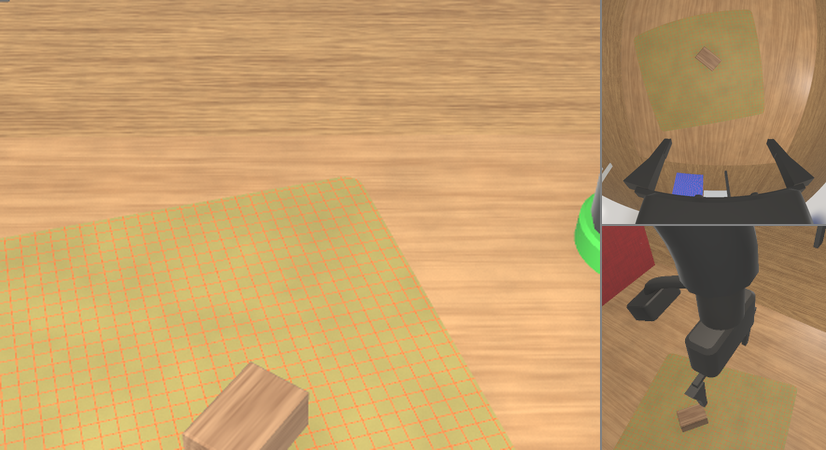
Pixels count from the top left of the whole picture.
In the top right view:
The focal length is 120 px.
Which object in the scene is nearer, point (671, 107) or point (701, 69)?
point (701, 69)

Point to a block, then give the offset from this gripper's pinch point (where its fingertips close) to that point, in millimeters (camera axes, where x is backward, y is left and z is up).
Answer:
[708,59], offset (-160, 22, 167)

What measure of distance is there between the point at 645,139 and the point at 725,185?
1.90 m

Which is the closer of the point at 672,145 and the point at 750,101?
the point at 750,101

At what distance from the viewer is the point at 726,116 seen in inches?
15.38

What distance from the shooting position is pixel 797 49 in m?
0.30

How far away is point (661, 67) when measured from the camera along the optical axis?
0.32 meters

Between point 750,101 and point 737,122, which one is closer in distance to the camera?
point 750,101

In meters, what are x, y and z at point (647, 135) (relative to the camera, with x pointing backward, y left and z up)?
(-0.411, 0.249, -0.089)

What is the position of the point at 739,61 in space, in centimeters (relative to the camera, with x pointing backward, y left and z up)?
(-32.3, -7.3, 14.2)

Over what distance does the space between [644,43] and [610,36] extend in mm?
1305

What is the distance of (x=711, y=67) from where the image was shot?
0.30 metres

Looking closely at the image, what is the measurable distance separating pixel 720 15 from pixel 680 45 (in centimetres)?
14.1

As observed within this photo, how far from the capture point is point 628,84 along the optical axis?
1.082 ft

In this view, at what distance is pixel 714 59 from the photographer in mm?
291

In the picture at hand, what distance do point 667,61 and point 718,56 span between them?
0.15 m

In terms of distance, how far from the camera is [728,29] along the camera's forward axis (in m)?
0.28

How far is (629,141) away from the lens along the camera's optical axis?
1.42 metres
